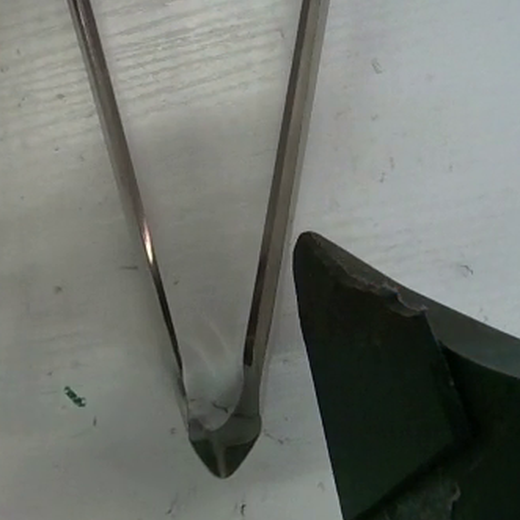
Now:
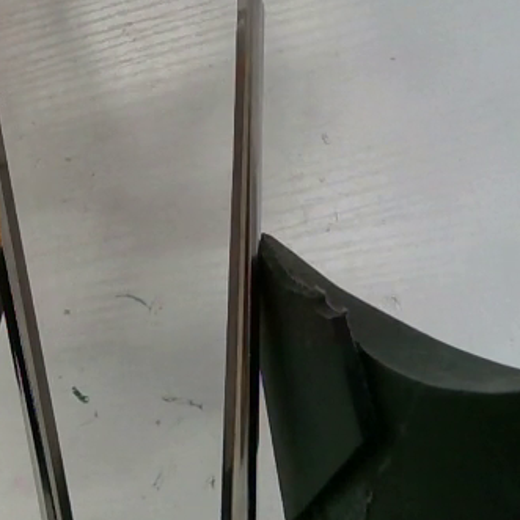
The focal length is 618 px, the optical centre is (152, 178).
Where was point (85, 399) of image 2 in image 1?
[81, 402]
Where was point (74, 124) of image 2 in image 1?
[68, 53]
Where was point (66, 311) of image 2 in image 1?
[58, 289]
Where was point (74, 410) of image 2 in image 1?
[67, 416]
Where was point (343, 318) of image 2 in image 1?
on the gripper
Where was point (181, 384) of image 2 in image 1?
[201, 380]
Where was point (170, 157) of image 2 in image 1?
[186, 92]
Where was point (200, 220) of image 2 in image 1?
[223, 171]
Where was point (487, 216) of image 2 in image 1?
out of view
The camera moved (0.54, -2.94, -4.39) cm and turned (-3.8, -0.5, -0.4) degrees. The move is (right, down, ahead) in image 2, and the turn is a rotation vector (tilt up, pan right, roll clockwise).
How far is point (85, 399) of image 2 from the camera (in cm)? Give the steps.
In image 1: (81, 402)
Lens distortion: small
With the camera's turn undone = (81, 402) rotated by (3.8, 0.5, 0.4) degrees = (87, 356)
Shift in y = 356 - 399 = -43 px
Pixels from centre = 356 - 178 = 178 px
Depth = (focal length × move down - pixels from centre × move ahead) / shift = (618 × (-2.94) - 178 × (-4.39)) / (-43) = (-1816.92 - (-781.42)) / (-43) = -1035.5 / (-43) = 24.1 cm
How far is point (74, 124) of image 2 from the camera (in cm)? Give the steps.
In image 1: (68, 53)
Lens distortion: small
With the camera's turn undone = (68, 53) rotated by (3.8, 0.5, 0.4) degrees = (73, 9)
Shift in y = 9 - 124 = -115 px
Pixels from centre = 9 - 178 = -169 px
Depth = (focal length × move down - pixels from centre × move ahead) / shift = (618 × (-2.94) - (-169) × (-4.39)) / (-115) = (-1816.92 - 741.91) / (-115) = -2558.83 / (-115) = 22.3 cm
